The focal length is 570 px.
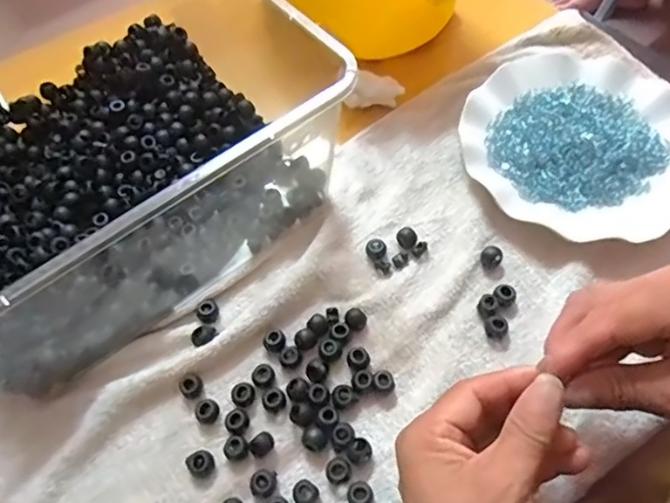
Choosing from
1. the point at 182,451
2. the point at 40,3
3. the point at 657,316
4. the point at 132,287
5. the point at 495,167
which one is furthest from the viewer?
the point at 40,3

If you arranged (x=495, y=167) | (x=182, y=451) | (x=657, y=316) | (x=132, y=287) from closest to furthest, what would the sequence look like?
(x=657, y=316)
(x=182, y=451)
(x=132, y=287)
(x=495, y=167)

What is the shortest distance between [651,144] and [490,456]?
1.005 feet

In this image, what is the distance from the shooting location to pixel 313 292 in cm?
40.9

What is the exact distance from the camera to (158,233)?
1.453 ft

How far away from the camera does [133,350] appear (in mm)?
401

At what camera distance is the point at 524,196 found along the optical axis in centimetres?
43.6

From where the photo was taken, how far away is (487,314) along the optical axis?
0.39m

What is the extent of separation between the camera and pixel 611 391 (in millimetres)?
284

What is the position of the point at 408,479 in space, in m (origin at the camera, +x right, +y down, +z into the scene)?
(0.037, 0.114, 0.285)

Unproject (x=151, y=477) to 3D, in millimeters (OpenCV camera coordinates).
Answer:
(-116, 142, 359)

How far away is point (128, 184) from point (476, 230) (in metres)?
0.28

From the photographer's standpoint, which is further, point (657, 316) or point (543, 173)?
point (543, 173)

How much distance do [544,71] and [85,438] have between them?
1.496ft

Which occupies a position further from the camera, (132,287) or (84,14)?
(84,14)

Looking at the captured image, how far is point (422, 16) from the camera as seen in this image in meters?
0.47

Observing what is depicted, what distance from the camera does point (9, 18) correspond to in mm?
1714

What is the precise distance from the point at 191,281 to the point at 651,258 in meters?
0.33

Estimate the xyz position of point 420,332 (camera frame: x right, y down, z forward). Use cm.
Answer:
(5.9, 5.6, 39.6)

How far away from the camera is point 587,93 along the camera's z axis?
476 mm

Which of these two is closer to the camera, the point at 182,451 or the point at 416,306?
the point at 182,451

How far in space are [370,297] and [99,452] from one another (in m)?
0.21

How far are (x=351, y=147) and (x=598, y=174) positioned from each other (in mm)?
197
